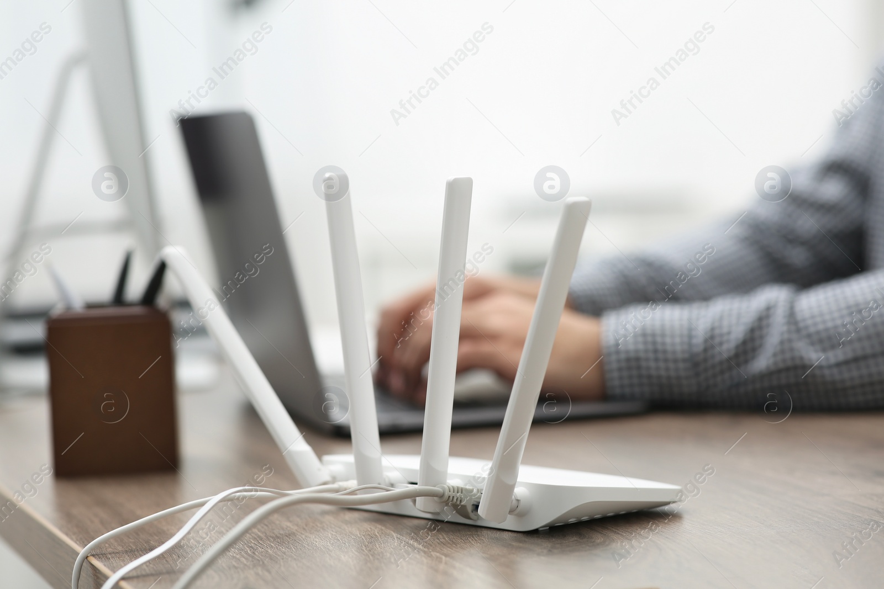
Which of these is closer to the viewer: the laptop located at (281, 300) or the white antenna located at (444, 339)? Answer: Going with the white antenna.
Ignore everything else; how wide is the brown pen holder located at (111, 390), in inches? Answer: I'd say 3 inches.
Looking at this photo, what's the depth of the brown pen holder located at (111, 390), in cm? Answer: Estimated at 62 centimeters.
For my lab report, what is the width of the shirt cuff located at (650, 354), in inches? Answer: 3 inches, roughly.
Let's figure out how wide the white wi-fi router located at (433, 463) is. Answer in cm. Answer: 18 centimeters, roughly.
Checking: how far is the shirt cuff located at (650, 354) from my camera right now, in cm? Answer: About 74 centimeters from the camera.
